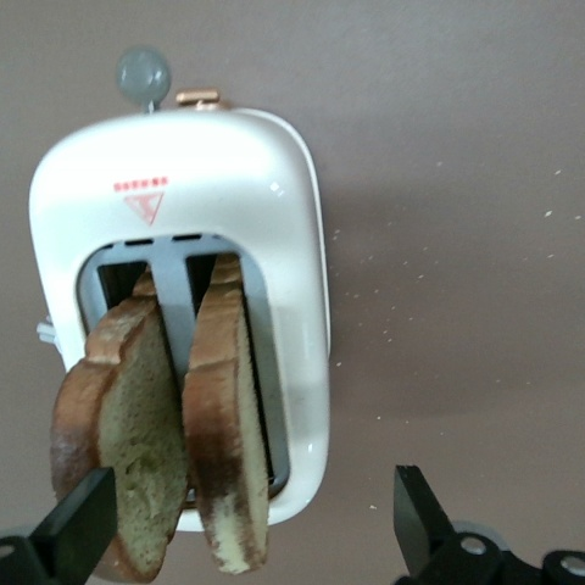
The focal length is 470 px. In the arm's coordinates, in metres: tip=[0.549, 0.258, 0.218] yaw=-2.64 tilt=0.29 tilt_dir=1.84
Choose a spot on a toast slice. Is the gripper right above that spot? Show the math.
Toast slice: pixel (224, 438)
Spot straight below the gripper: (274, 377)
Offset right in the picture: about -0.010 m
Offset up in the picture: about 0.016 m (measured parallel to the ground, though from here the point appears below the landing spot)
Picture right, in the arm's axes = (cos(yaw), sin(yaw)) = (cos(-2.64), sin(-2.64)) = (-0.877, -0.481)
Picture up, in the arm's axes = (-sin(yaw), cos(yaw)) = (0.481, -0.877)
Move = offset right * picture right + offset up * picture up = -0.010 * (-0.877, -0.481) + 0.016 * (0.481, -0.877) = (0.016, -0.009) m
New position = tip + move = (0.549, 0.258) + (0.016, -0.009) = (0.565, 0.249) m
Distance to move = sqrt(0.016^2 + (-0.009)^2) = 0.018 m
Lined up (within 0.02 m)? 0.018 < 0.02, so yes
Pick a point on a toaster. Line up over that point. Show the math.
Toaster: pixel (159, 189)
Spot straight below the gripper: (274, 377)
Offset right in the picture: about -0.045 m
Offset up in the picture: about 0.089 m
Picture right, in the arm's axes = (cos(yaw), sin(yaw)) = (cos(-2.64), sin(-2.64)) = (-0.877, -0.481)
Picture up, in the arm's axes = (-sin(yaw), cos(yaw)) = (0.481, -0.877)
Move = offset right * picture right + offset up * picture up = -0.045 * (-0.877, -0.481) + 0.089 * (0.481, -0.877) = (0.082, -0.056) m
New position = tip + move = (0.549, 0.258) + (0.082, -0.056) = (0.631, 0.202) m
Distance to move = sqrt(0.082^2 + (-0.056)^2) = 0.099 m
Lined up to begin with (within 0.02 m)? 0.099 >= 0.02, so no
